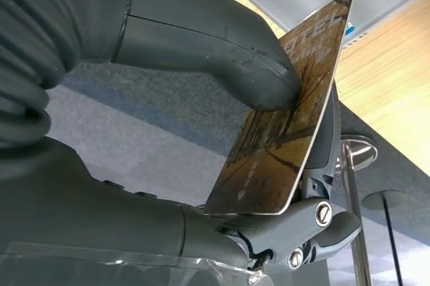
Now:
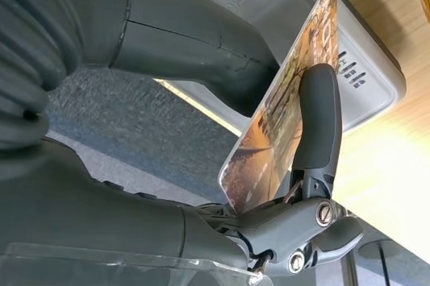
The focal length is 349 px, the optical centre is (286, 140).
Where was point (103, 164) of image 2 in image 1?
[110, 118]
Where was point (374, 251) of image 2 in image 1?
[378, 202]
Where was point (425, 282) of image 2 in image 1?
[426, 231]
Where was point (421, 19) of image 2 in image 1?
out of view
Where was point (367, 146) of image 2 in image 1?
[395, 51]
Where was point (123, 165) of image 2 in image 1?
[129, 118]
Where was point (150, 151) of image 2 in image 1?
[156, 103]
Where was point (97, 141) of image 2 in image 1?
[102, 93]
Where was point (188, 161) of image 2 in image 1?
[194, 113]
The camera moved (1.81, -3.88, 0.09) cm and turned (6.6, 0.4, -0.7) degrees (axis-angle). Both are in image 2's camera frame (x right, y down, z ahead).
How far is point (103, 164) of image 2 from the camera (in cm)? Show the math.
In image 1: (110, 118)
Lens distortion: small
Corrected for the turn = (110, 118) rotated by (-6.6, -0.4, 0.7) degrees = (107, 156)
Disparity in y = 156 - 164 = -8 px, too small to triangulate
Estimated depth ≈ 149.0 cm
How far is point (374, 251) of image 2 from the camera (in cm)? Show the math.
In image 1: (378, 202)
Lens distortion: small
Corrected for the turn = (378, 202) rotated by (-6.6, -0.4, 0.7) degrees = (377, 246)
Disparity in y = 246 - 251 = -5 px, too small to triangulate
Estimated depth ≈ 228.7 cm
